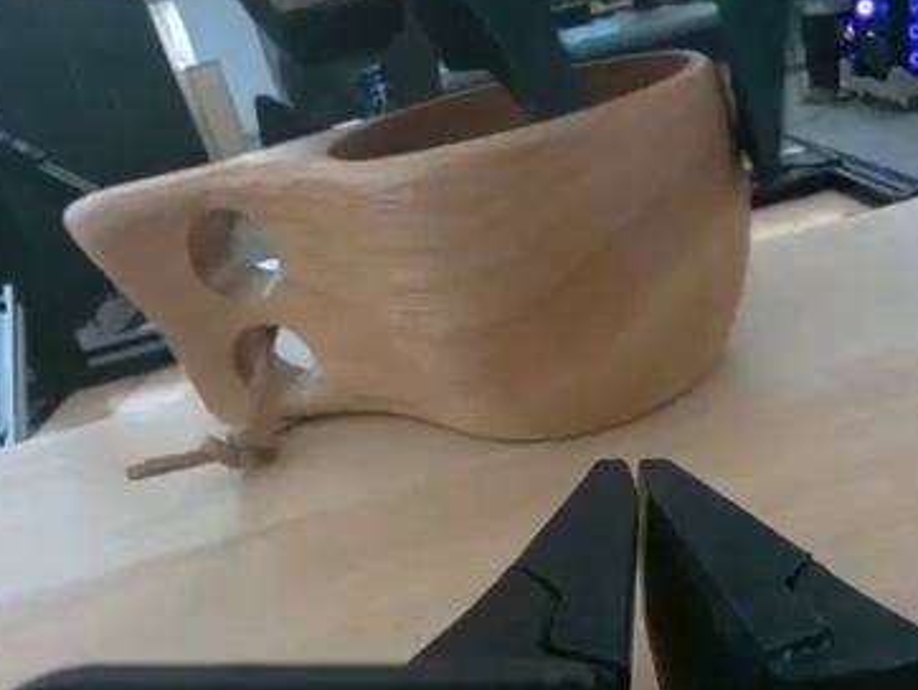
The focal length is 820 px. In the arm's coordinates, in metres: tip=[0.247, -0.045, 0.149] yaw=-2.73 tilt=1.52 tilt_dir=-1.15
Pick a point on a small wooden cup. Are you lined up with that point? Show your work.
Small wooden cup: pixel (475, 242)
Going straight down, the gripper lands at: (655, 623)
Error right in the picture: about -0.021 m
Error up in the picture: about 0.047 m
Picture right, in the arm's axes = (cos(yaw), sin(yaw)) = (cos(-2.73), sin(-2.73)) = (-0.916, -0.400)
Picture up, in the arm's axes = (-sin(yaw), cos(yaw)) = (0.400, -0.916)
Move = error right * picture right + error up * picture up = -0.021 * (-0.916, -0.400) + 0.047 * (0.400, -0.916) = (0.038, -0.035) m
Goal = tip + move = (0.247, -0.045) + (0.038, -0.035) = (0.285, -0.080) m
Distance to move = sqrt(0.038^2 + (-0.035)^2) = 0.052 m
Lined up (within 0.02 m)? 0.052 >= 0.02, so no
